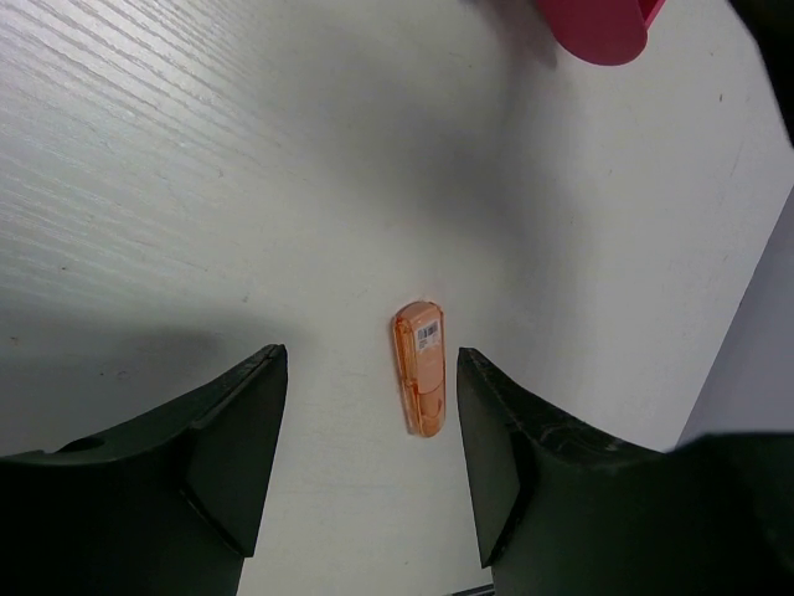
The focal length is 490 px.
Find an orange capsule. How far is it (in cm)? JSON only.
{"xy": [418, 366], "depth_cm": 25.5}
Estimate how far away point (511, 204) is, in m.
0.282
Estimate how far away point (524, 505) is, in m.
0.074
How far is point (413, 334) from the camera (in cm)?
24.4
